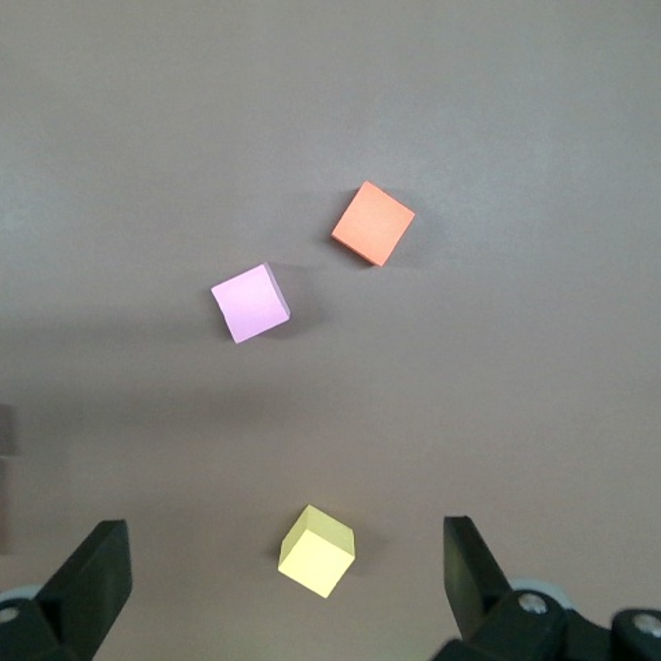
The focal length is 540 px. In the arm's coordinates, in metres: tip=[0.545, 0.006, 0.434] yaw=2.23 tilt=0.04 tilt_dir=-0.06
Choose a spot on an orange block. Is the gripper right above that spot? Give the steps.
Orange block: at (376, 221)
Spot straight below the gripper: (319, 329)
Gap right in the image ≈ 0.057 m
Gap up in the image ≈ 0.115 m
Image right, in the arm's axes = (cos(yaw), sin(yaw)) = (cos(2.23), sin(2.23)) = (-0.612, 0.790)
Image up, in the arm's axes = (-sin(yaw), cos(yaw)) = (-0.790, -0.612)
Move = gap right × image right + gap up × image up = 0.057 × (-0.612, 0.790) + 0.115 × (-0.790, -0.612) = (-0.126, -0.025) m
Target = tip + move = (0.545, 0.006) + (-0.126, -0.025) = (0.419, -0.019) m
Length of the move = √((-0.126)² + (-0.025)²) = 0.128 m
Lined up (within 0.02 m)? 0.128 ≥ 0.02, so no
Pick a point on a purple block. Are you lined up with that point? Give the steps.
Purple block: at (251, 299)
Spot straight below the gripper: (319, 329)
Gap right in the image ≈ -0.066 m
Gap up in the image ≈ 0.039 m
Image right, in the arm's axes = (cos(yaw), sin(yaw)) = (cos(2.23), sin(2.23)) = (-0.612, 0.790)
Image up, in the arm's axes = (-sin(yaw), cos(yaw)) = (-0.790, -0.612)
Move = gap right × image right + gap up × image up = -0.066 × (-0.612, 0.790) + 0.039 × (-0.790, -0.612) = (0.010, -0.076) m
Target = tip + move = (0.545, 0.006) + (0.010, -0.076) = (0.555, -0.070) m
Length of the move = √(0.010² + (-0.076)²) = 0.077 m
Lined up (within 0.02 m)? 0.077 ≥ 0.02, so no
